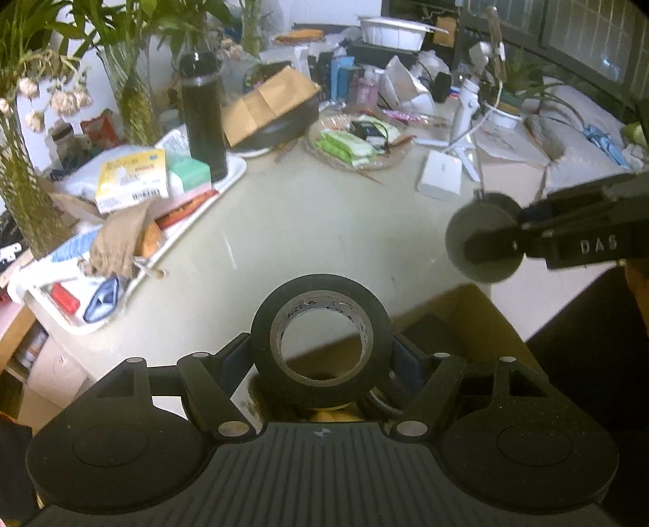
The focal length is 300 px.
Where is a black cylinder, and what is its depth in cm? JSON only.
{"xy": [199, 68], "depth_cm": 35.4}
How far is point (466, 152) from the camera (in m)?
0.637
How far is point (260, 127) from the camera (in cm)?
52.2
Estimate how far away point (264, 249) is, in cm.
41.1
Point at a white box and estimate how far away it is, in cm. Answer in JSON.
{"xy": [440, 182], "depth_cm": 50.9}
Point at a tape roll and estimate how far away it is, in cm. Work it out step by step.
Pixel: (300, 295)
Opposite edges: (250, 341), (392, 341)
Apparent size = 392 - 250 = 142 px
Actual size ≈ 6.9 cm
Distance = focal length * actual size / apparent size = 300 * 6.9 / 142 = 14.6 cm
